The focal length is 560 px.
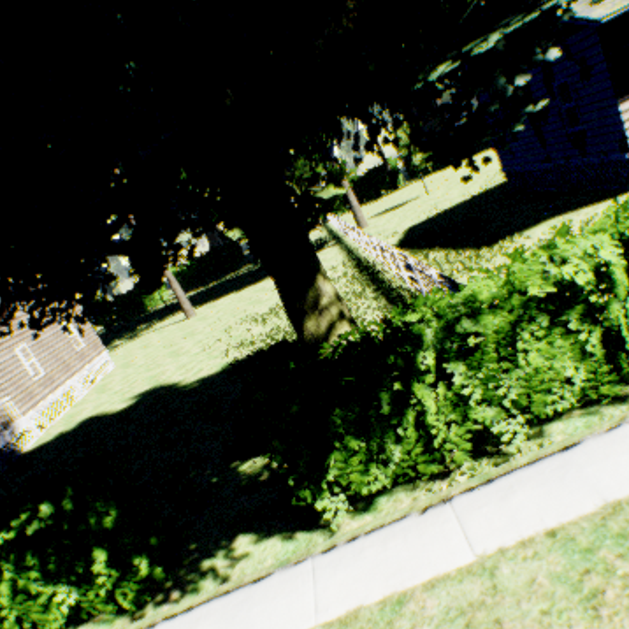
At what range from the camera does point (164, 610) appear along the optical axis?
22.7 feet

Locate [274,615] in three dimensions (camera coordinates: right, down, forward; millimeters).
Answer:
(-437, 3332, 5887)

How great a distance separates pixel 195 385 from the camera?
60.9 ft

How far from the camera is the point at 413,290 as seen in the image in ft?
55.2

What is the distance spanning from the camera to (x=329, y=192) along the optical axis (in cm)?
3738

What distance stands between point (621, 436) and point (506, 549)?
6.54ft

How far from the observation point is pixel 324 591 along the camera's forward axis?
5.92 metres

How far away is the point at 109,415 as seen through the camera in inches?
804

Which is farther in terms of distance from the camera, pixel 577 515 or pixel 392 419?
pixel 392 419

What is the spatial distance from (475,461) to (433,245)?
1591 cm

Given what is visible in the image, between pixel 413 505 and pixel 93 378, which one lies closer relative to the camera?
pixel 413 505

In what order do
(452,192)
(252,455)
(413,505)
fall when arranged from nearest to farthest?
1. (413,505)
2. (252,455)
3. (452,192)

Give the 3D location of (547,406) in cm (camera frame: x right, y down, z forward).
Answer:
(281, 114, 673)

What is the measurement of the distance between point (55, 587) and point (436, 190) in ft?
126

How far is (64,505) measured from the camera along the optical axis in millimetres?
6820

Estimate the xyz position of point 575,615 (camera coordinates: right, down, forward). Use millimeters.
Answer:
(2094, 2429, 4300)

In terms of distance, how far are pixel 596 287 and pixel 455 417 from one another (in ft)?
7.27

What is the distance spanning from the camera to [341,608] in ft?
18.2

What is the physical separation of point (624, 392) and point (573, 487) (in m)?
2.04

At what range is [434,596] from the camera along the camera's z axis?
5.14 m

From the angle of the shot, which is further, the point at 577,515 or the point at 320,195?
the point at 320,195

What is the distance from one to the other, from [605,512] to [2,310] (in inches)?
322

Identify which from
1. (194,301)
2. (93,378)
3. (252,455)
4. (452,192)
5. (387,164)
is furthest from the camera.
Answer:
(387,164)
